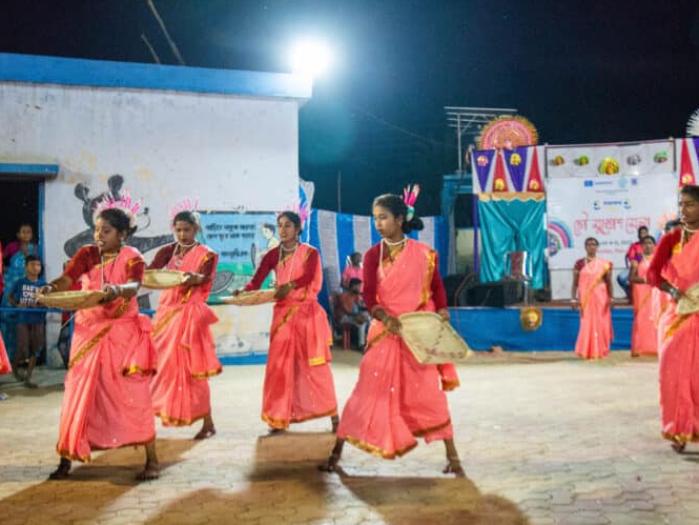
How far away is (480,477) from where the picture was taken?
4895 millimetres

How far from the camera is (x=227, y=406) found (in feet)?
25.6

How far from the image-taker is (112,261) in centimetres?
496

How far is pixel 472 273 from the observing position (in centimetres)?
1628

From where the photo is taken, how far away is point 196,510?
13.6 ft

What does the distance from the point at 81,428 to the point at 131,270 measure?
1.03 m

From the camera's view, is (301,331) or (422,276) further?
(301,331)

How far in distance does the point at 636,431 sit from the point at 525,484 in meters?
2.14

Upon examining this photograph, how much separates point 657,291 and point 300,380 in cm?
673

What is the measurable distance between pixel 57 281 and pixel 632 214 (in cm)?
1311

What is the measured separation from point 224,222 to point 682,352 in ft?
23.8

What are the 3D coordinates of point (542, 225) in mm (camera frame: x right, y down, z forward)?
(4050, -779, 15853)

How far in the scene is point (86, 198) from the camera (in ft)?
35.3

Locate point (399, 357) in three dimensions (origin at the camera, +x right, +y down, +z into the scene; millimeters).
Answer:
(323, 609, 4890)

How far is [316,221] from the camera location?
1455 cm

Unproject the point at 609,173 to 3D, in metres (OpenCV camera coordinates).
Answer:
(5.29, -1.83, 15.40)

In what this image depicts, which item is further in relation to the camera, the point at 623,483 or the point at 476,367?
the point at 476,367

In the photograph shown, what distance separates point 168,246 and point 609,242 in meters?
11.5

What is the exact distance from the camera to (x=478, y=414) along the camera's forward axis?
7.21 metres

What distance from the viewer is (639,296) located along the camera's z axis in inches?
449

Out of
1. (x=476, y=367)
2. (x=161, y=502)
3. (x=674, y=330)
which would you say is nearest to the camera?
(x=161, y=502)

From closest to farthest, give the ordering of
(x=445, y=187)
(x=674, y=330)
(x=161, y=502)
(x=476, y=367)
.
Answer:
1. (x=161, y=502)
2. (x=674, y=330)
3. (x=476, y=367)
4. (x=445, y=187)
